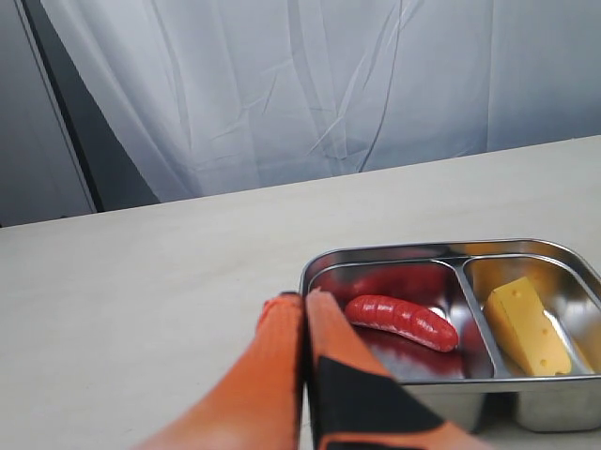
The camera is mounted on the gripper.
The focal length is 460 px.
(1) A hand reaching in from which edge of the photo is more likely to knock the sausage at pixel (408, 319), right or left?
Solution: right
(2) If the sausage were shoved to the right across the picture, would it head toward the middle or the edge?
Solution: the edge
